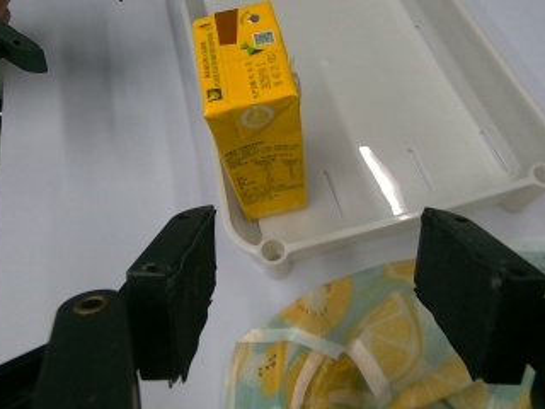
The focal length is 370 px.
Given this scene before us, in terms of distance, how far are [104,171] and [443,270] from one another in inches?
10.00

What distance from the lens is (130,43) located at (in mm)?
333

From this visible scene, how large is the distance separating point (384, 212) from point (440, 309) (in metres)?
0.15

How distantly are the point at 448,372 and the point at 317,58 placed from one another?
245 mm

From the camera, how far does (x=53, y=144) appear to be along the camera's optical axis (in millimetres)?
290

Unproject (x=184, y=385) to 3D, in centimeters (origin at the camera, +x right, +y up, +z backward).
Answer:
(-4.9, -10.1, -20.6)

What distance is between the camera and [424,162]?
0.25 meters

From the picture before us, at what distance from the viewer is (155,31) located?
0.34m

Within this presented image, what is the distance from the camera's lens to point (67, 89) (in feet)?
1.03

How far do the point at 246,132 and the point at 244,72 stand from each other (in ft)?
0.08

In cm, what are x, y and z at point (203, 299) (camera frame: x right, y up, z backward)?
(-1.6, -2.2, -8.6)

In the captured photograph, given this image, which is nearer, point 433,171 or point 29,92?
point 433,171

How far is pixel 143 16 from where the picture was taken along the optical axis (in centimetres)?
34.8

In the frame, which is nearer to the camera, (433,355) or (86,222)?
(433,355)

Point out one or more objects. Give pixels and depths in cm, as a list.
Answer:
- yellow drink carton (254, 109): 15.5 cm
- lemon-print cloth bag (363, 350): 14.4 cm
- white tray (465, 103): 26.7 cm

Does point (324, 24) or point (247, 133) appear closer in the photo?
point (247, 133)

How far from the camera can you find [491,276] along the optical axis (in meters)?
0.07

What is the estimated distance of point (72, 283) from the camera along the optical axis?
0.782 ft
